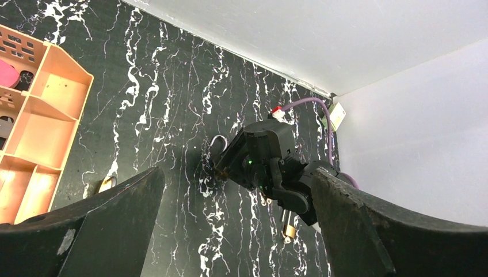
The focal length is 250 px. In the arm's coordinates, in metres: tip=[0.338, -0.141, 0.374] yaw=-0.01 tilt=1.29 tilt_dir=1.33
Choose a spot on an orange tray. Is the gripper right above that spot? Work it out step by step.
Orange tray: pixel (45, 109)
Where the gripper would land: (107, 206)
Offset right in the image ≈ -0.113 m
Offset up in the image ≈ 0.125 m
Image right, in the arm's axes = (cos(yaw), sin(yaw)) = (cos(-0.01), sin(-0.01)) = (1.000, -0.010)
Image up, in the arm's axes = (-sin(yaw), cos(yaw)) = (0.010, 1.000)
Move = offset right × image right + offset up × image up = -0.113 × (1.000, -0.010) + 0.125 × (0.010, 1.000) = (-0.112, 0.126) m
New position = tip + move = (0.338, -0.141) + (-0.112, 0.126) = (0.226, -0.015) m
Distance to move = √((-0.112)² + 0.126²) = 0.169 m
Lined up (within 0.02 m)? 0.169 ≥ 0.02, so no
